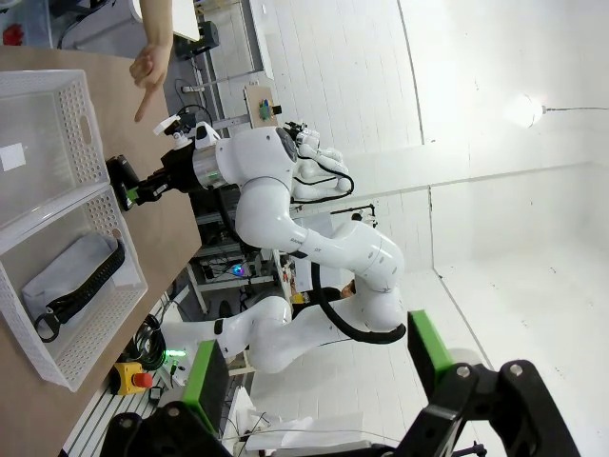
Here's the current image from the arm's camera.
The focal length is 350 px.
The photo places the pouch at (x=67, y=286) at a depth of forty-one centimetres.
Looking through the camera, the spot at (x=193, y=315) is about two hundred seventy-nine centimetres away.
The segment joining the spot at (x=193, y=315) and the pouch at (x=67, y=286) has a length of two hundred fifty-three centimetres.
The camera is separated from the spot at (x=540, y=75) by three hundred twenty-one centimetres.
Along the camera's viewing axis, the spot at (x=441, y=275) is four hundred four centimetres out.
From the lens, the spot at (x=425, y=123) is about three hundred sixty-three centimetres away.
